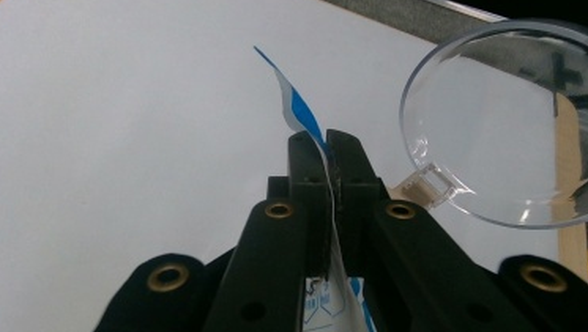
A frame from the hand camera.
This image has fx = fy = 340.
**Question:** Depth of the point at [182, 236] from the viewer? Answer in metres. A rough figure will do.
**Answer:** 0.23m from the camera.

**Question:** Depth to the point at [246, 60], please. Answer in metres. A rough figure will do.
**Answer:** Maybe 0.30m.

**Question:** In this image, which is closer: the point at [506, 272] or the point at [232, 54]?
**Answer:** Looks like the point at [506, 272].

